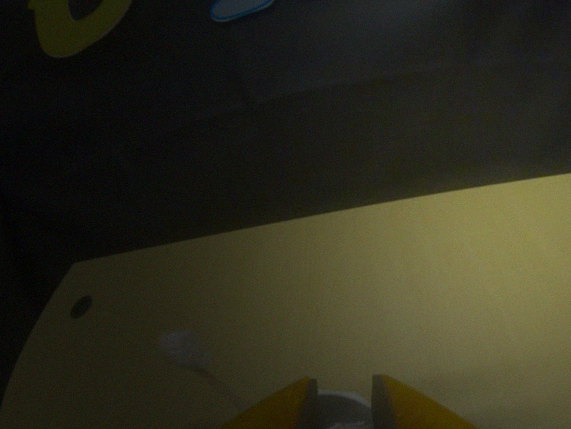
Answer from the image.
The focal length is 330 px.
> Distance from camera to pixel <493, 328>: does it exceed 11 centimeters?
yep
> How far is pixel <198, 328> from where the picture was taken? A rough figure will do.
~36 centimeters
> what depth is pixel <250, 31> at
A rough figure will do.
~43 centimeters
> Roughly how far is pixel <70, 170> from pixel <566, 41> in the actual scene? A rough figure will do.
~101 centimeters
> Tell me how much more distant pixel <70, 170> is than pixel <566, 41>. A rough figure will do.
~26 centimeters
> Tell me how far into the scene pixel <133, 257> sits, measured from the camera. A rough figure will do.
~55 centimeters
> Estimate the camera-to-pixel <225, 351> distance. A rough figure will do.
~32 centimeters
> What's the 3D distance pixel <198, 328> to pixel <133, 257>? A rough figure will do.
~27 centimeters
